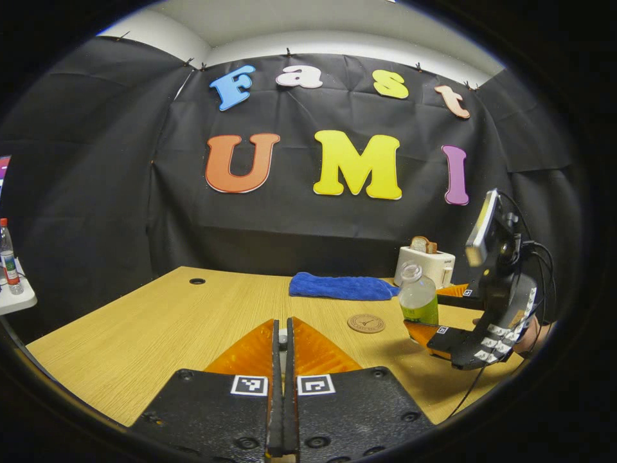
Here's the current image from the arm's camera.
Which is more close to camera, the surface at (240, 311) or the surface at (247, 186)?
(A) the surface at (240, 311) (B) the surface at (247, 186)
A
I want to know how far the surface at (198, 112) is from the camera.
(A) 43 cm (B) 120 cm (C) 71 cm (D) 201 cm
C
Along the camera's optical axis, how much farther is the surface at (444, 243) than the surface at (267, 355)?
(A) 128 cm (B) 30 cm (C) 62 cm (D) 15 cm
C
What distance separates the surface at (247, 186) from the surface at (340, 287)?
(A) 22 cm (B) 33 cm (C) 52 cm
C
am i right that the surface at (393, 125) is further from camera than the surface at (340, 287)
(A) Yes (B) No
A
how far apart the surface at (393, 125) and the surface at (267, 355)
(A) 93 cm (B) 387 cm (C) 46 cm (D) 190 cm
A
